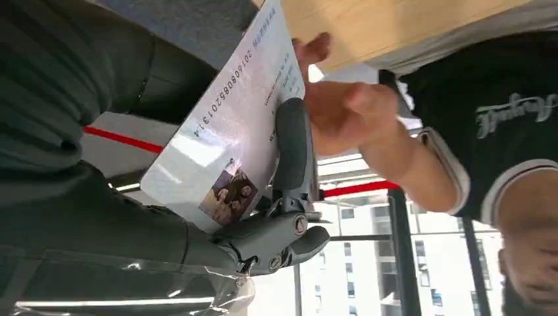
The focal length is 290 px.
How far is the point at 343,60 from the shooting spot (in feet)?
1.922

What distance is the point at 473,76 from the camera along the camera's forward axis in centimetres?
68.7

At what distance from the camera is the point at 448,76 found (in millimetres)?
741

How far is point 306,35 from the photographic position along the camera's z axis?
19.91 inches

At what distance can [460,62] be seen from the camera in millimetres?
717

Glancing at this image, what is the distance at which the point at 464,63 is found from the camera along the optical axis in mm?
711

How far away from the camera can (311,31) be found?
493 millimetres
